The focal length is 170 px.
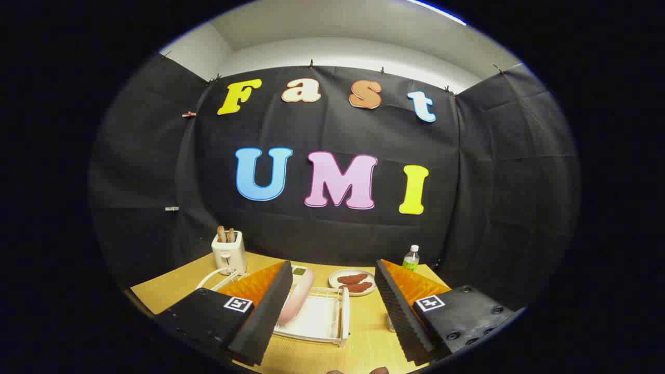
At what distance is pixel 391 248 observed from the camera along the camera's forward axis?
871mm

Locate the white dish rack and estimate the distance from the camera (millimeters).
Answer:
[324, 319], 359 millimeters

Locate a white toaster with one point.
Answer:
[229, 253]

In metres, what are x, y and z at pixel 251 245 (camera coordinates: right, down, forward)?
(-0.468, 0.325, 0.815)

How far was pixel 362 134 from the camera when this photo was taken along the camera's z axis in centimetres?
84.8

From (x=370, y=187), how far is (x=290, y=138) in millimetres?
508

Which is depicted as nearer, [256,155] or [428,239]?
[256,155]

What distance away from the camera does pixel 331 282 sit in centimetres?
59.5

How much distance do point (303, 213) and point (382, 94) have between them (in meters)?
0.935

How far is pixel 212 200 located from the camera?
792 millimetres

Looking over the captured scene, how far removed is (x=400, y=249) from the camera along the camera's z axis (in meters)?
0.875

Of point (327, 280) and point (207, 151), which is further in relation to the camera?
point (207, 151)

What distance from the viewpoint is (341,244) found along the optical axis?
2.786ft

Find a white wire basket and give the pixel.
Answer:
(216, 278)

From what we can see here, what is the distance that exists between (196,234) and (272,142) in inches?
31.43

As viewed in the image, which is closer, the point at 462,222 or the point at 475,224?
the point at 475,224

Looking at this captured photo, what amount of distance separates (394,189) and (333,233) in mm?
416

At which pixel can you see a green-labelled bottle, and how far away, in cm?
(411,259), 55.4 cm

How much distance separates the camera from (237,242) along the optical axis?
1.845 ft

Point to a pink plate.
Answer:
(297,298)

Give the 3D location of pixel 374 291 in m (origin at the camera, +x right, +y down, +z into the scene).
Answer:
(0.146, 0.431, 0.540)

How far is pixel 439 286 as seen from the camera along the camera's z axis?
78mm
